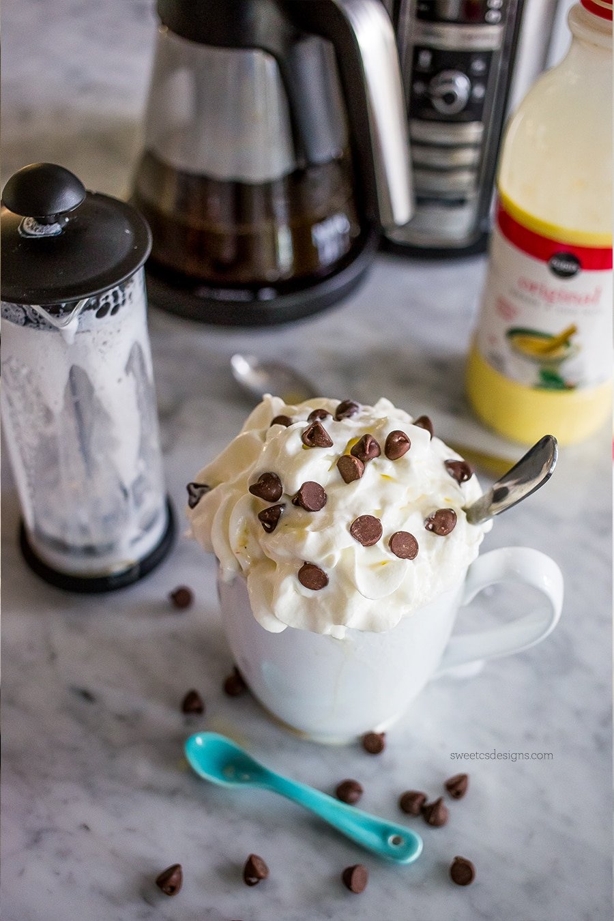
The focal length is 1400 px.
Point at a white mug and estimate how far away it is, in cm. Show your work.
Pixel: (387, 658)
Edges: (252, 688), (561, 600)
Apparent size = √((561 - 252)² + (688 - 600)²) = 321 px
Real size ≈ 10.8 cm
Distance = focal length × real size / apparent size = 1400 × 10.8 / 321 = 47.1 cm
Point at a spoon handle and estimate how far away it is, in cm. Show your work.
Pixel: (351, 821)
Edges: (266, 776), (419, 854)
Apparent size = √((419 - 266)² + (854 - 776)²) = 172 px
Real size ≈ 5.9 cm
Distance = focal length × real size / apparent size = 1400 × 5.9 / 172 = 48.0 cm
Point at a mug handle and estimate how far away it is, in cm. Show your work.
Pixel: (524, 624)
Edges: (435, 677), (545, 554)
Apparent size = √((545 - 435)² + (677 - 554)²) = 165 px
Real size ≈ 5.5 cm
Distance = focal length × real size / apparent size = 1400 × 5.5 / 165 = 46.7 cm
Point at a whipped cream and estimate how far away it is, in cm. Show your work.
Pixel: (329, 529)
Edges: (187, 509), (481, 539)
Apparent size = √((481 - 187)² + (539 - 509)²) = 296 px
Real size ≈ 9.3 cm
Distance = focal length × real size / apparent size = 1400 × 9.3 / 296 = 44.0 cm
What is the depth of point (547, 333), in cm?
57.1
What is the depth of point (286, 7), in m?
0.57
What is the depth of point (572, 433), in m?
0.62
